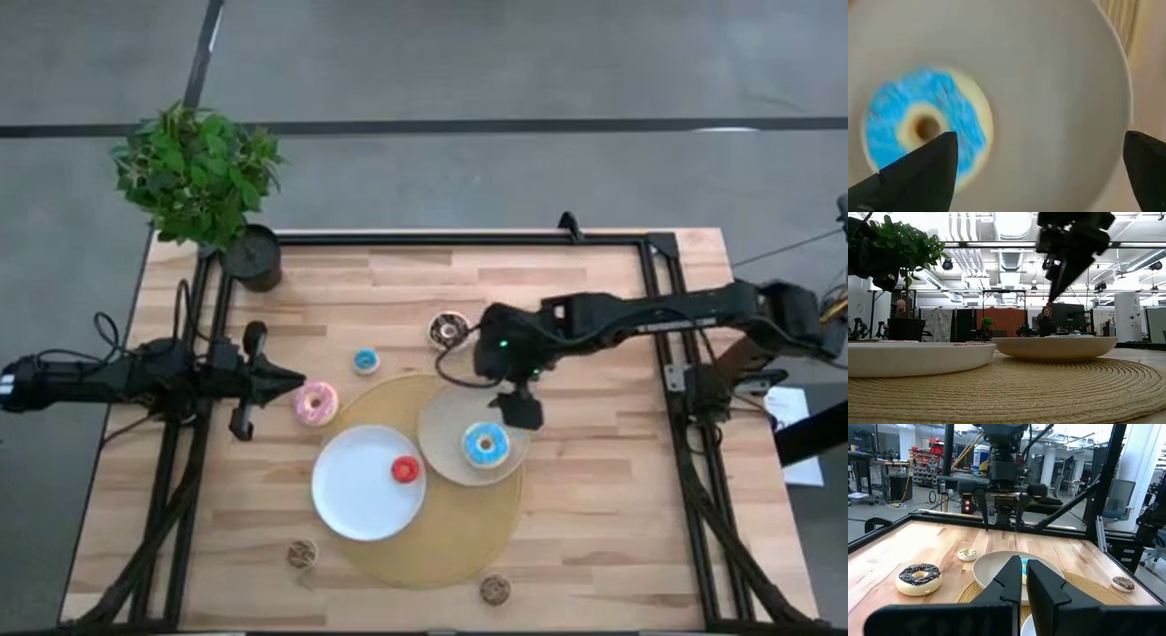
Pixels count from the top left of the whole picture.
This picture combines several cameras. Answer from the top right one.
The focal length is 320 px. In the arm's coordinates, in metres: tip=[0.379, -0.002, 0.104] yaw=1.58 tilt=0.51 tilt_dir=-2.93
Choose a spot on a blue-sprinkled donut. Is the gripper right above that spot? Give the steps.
Blue-sprinkled donut: at (925, 128)
Spot straight below the gripper: (1052, 147)
Gap right in the image ≈ -0.082 m
Gap up in the image ≈ 0.012 m
Image right, in the arm's axes = (cos(yaw), sin(yaw)) = (cos(1.58), sin(1.58)) = (-0.009, 1.000)
Image up, in the arm's axes = (-sin(yaw), cos(yaw)) = (-1.000, -0.009)
Move = gap right · image right + gap up · image up = -0.082 · (-0.009, 1.000) + 0.012 · (-1.000, -0.009) = (-0.011, -0.082) m
Goal = tip + move = (0.379, -0.002) + (-0.011, -0.082) = (0.368, -0.084) m
Length of the move = √((-0.011)² + (-0.082)²) = 0.083 m
Lined up (within 0.02 m)? 0.083 ≥ 0.02, so no
